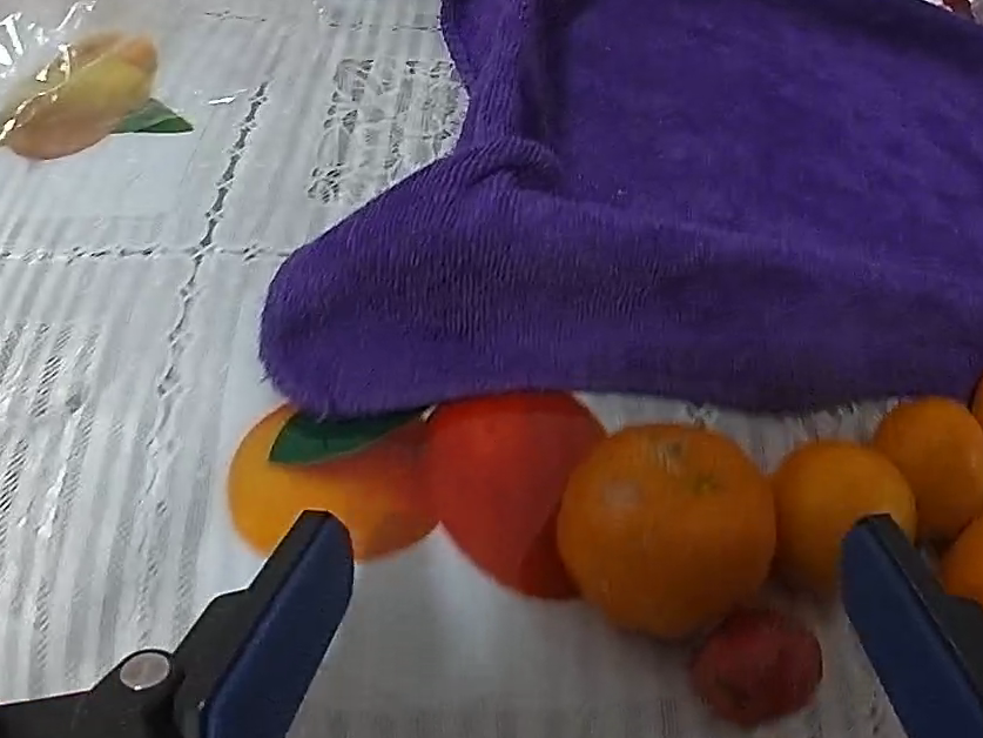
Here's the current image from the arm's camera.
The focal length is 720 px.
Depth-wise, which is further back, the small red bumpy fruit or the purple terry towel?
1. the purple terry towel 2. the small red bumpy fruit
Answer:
1.
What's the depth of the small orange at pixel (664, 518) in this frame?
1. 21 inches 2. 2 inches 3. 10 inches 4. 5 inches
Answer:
4.
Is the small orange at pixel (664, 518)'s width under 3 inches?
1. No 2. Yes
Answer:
2.
